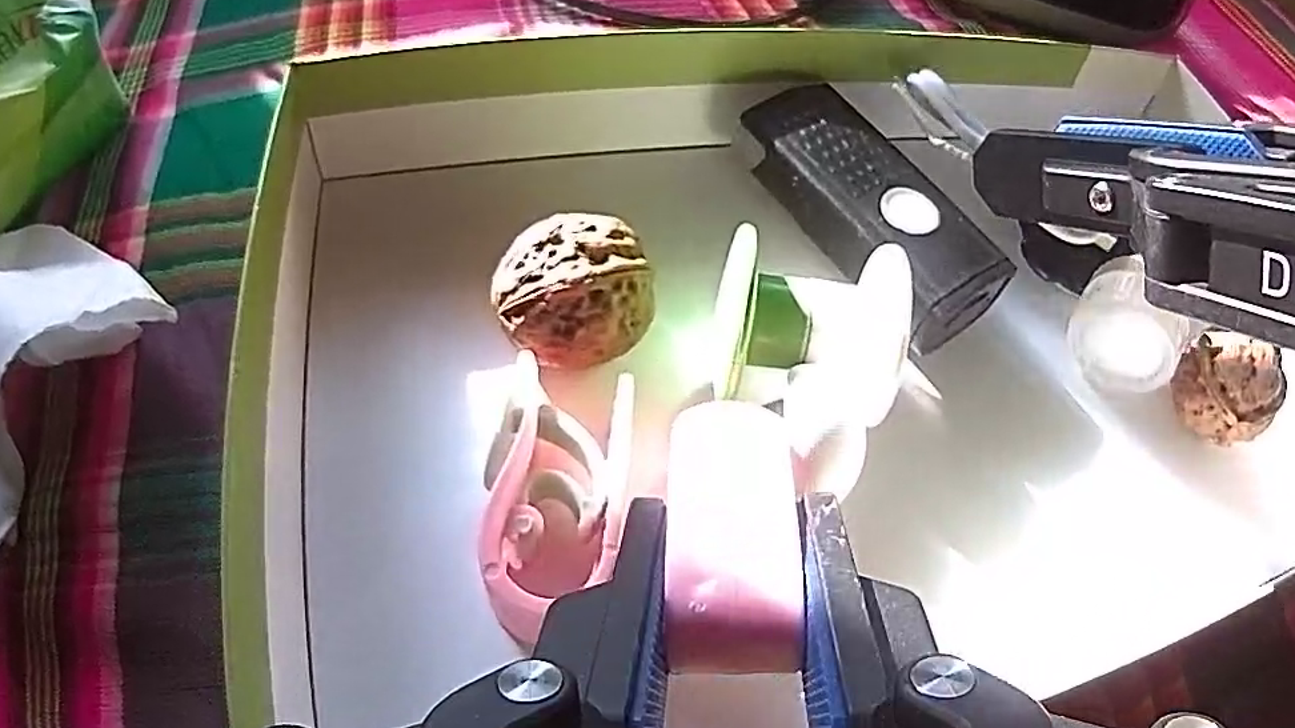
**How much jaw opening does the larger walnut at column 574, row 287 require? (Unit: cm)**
2.9

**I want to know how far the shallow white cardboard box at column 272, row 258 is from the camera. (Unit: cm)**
13.0

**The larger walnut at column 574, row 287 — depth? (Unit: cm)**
14.1

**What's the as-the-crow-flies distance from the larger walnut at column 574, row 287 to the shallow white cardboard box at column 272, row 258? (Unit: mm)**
56

